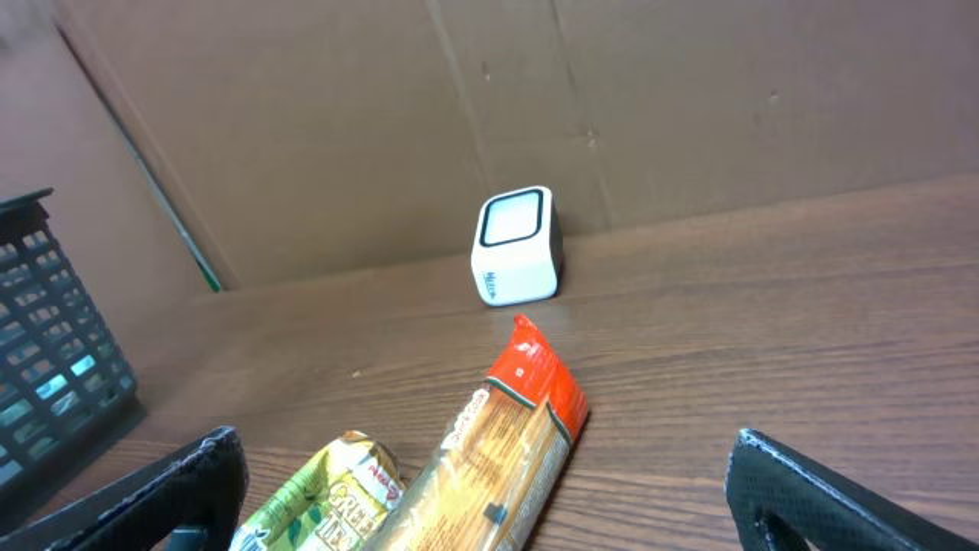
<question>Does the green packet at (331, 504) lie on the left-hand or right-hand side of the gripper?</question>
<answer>left</answer>
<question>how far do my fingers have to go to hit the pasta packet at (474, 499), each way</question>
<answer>left 0.006 metres / down 0.153 metres / forward 0.122 metres</answer>
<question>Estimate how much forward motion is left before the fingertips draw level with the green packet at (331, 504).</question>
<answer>0.152 metres</answer>
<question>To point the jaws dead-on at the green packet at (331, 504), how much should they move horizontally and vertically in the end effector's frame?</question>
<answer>left 0.099 metres / down 0.193 metres</answer>
